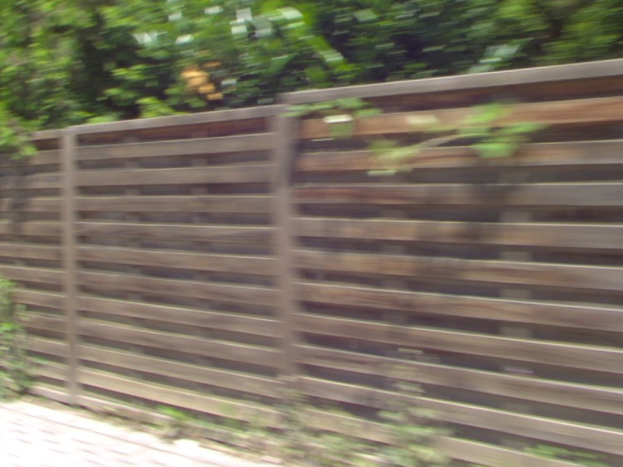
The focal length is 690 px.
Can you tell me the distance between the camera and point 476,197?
2.98 metres

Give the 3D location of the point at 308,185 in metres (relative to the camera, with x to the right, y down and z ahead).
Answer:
(-0.01, -0.23, 3.45)

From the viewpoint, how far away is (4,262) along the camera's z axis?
5.04 meters

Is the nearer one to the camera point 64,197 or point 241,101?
point 241,101

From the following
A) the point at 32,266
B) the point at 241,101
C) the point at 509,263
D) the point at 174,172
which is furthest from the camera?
the point at 32,266

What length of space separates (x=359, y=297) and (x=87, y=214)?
2.10m

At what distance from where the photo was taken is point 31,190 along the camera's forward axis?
15.8 feet

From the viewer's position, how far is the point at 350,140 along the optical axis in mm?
3257

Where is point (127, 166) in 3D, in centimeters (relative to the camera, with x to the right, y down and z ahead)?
(-115, -40, 424)

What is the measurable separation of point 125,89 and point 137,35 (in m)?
0.40

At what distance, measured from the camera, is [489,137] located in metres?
2.92

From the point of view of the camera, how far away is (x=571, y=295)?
2.82 metres

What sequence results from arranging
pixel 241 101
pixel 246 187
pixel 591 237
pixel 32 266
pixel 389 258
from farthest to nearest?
pixel 32 266 → pixel 241 101 → pixel 246 187 → pixel 389 258 → pixel 591 237

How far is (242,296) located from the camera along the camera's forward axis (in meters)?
3.77

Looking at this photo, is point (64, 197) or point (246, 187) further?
point (64, 197)

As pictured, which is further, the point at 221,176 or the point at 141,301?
the point at 141,301

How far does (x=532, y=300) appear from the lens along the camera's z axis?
2.89 meters

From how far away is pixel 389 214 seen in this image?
10.5 feet

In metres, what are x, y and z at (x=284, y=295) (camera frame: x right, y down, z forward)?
(-0.14, 0.31, 3.57)

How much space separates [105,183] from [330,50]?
1637 millimetres

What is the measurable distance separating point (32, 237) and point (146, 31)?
5.38 ft

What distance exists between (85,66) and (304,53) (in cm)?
170

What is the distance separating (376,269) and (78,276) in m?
2.22
